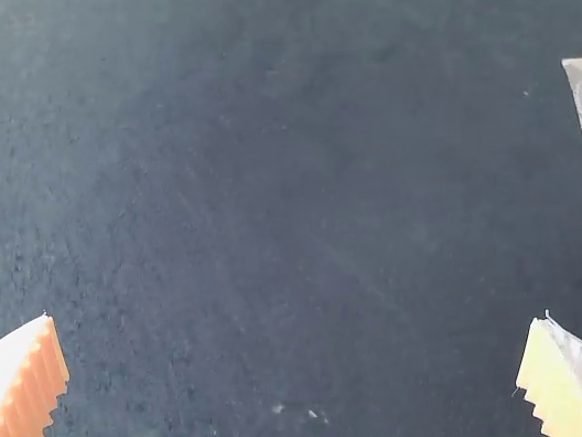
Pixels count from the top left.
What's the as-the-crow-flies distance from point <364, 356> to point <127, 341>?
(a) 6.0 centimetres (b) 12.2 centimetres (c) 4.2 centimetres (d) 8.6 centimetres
(b) 12.2 centimetres
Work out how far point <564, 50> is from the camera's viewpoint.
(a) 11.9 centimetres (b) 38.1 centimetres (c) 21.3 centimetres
(b) 38.1 centimetres
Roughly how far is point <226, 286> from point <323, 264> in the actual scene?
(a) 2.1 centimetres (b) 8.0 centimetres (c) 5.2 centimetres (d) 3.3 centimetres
(c) 5.2 centimetres
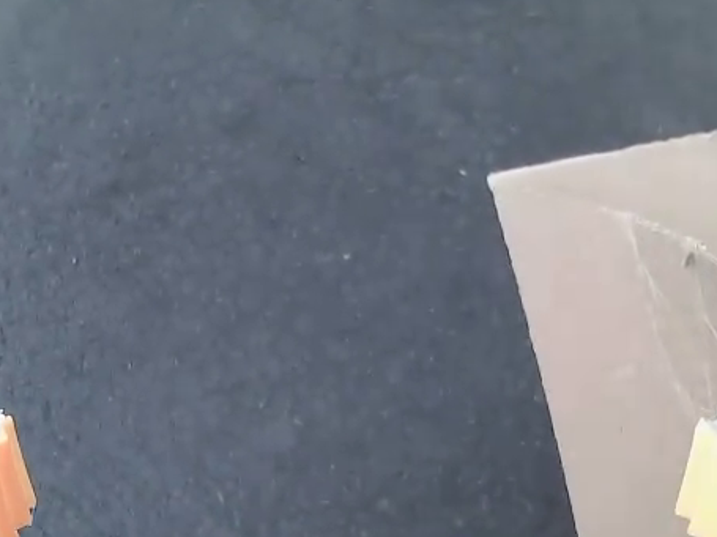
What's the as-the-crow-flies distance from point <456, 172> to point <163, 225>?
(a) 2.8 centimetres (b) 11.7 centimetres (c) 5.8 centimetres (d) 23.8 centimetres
(b) 11.7 centimetres
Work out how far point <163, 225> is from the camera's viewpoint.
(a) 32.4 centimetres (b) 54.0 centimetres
(a) 32.4 centimetres
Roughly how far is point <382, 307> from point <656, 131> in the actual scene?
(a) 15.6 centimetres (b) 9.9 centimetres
(a) 15.6 centimetres
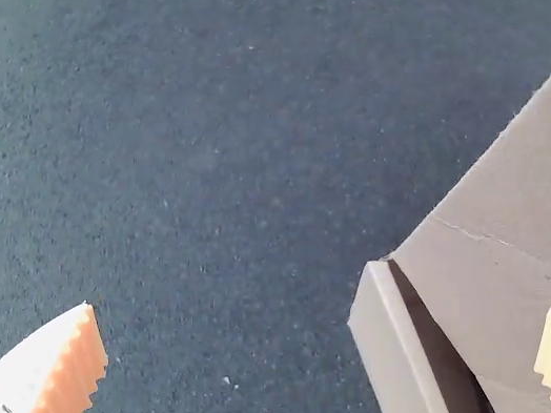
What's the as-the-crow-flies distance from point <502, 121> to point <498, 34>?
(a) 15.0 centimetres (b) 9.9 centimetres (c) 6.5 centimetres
(c) 6.5 centimetres
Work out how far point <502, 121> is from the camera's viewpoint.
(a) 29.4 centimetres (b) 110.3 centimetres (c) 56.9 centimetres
(a) 29.4 centimetres
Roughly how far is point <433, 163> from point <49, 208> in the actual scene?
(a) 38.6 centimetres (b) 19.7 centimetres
(b) 19.7 centimetres
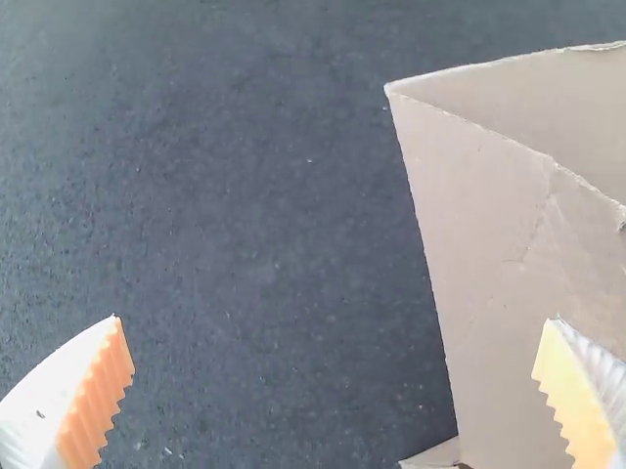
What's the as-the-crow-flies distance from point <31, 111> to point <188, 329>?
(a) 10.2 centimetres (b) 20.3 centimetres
(b) 20.3 centimetres
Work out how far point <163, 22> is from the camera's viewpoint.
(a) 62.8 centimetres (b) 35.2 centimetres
(b) 35.2 centimetres
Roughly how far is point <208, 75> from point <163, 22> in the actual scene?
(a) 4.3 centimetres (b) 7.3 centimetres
(b) 7.3 centimetres
